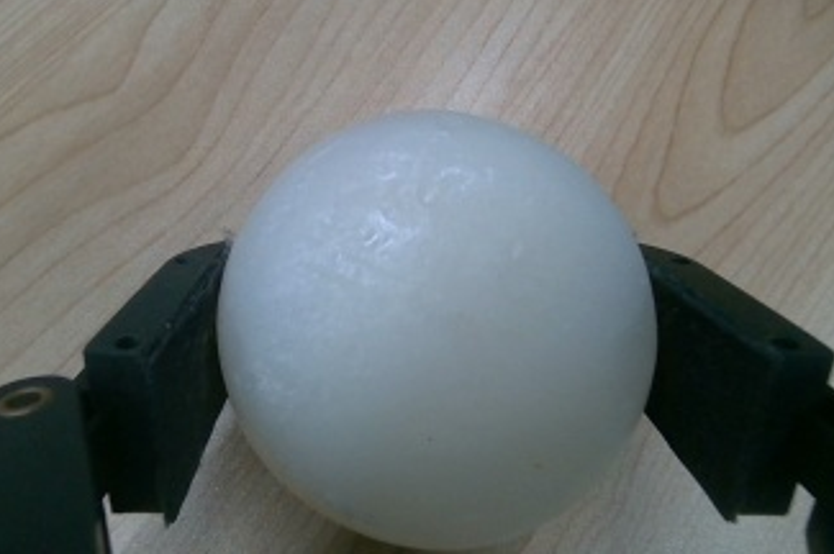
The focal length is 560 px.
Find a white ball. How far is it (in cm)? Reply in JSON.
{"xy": [437, 314], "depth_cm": 6.6}
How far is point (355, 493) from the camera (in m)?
0.068
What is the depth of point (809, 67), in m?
0.128
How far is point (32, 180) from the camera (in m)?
0.121
